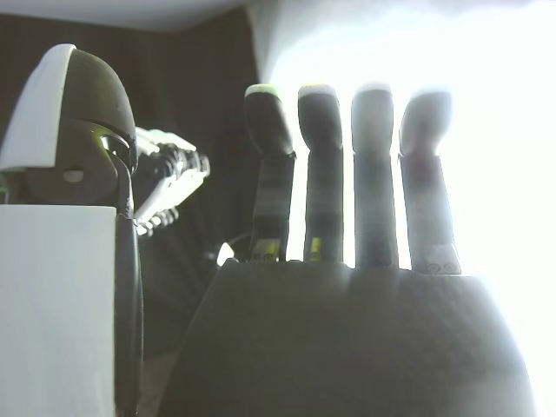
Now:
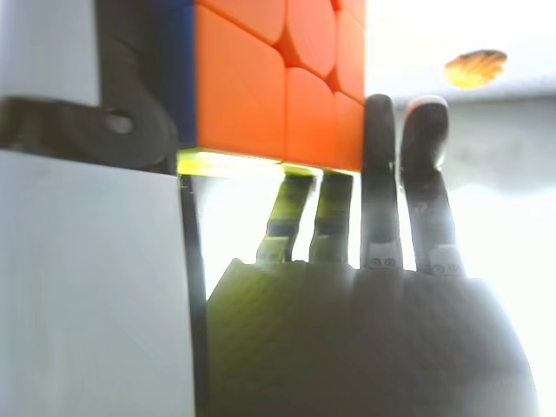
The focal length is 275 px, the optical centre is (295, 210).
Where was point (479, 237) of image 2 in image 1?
[526, 112]
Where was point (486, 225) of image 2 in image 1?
[536, 98]
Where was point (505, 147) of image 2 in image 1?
out of view
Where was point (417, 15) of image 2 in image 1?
out of view
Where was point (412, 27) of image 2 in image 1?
out of view
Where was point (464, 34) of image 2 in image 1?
out of view
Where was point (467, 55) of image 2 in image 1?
out of view
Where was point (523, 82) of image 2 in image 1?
out of view
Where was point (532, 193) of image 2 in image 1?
out of view
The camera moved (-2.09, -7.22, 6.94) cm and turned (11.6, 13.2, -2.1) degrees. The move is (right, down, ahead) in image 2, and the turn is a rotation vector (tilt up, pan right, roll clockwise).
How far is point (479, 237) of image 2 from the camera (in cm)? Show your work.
In image 1: (526, 112)
Lens distortion: too large to triangulate
Estimated depth ≈ 33.3 cm
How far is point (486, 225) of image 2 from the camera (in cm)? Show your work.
In image 1: (536, 98)
Lens distortion: too large to triangulate
Estimated depth ≈ 33.0 cm
